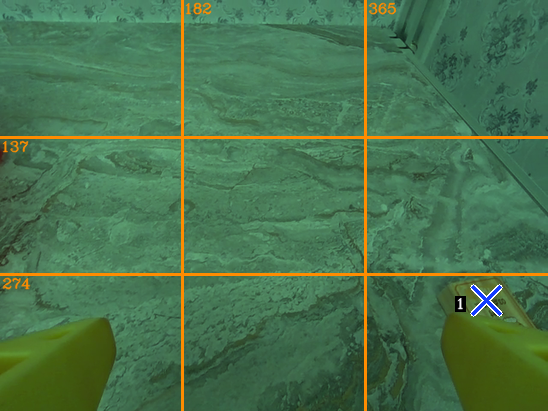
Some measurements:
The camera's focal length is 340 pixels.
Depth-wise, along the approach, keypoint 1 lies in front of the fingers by 5.4 centimetres.
